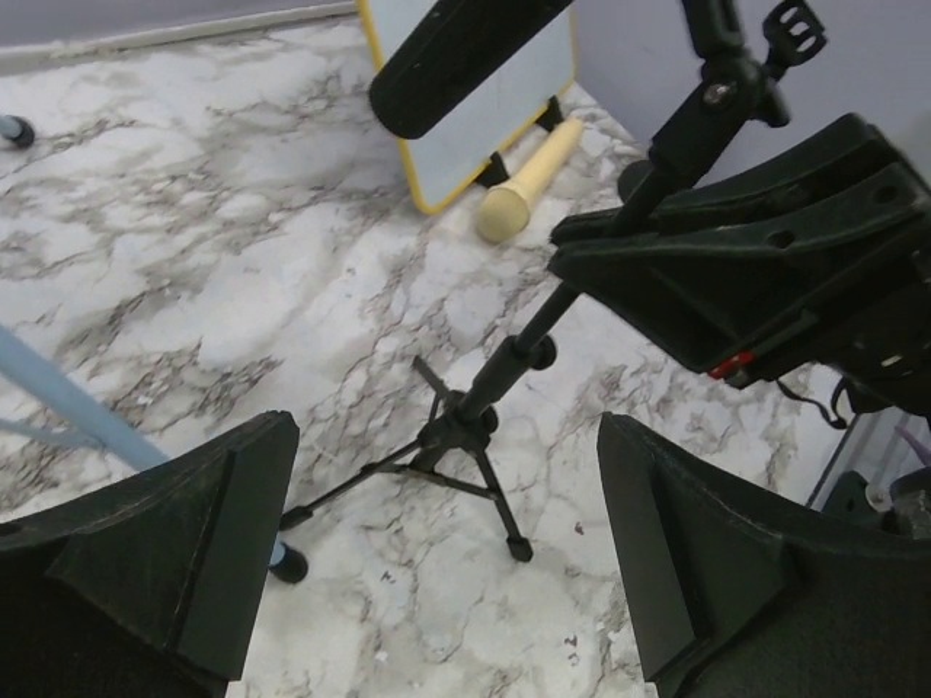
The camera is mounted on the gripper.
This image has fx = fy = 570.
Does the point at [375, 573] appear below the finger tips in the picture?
yes
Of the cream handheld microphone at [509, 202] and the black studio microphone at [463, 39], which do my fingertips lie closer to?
the black studio microphone
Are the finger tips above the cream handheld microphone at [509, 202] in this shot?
no
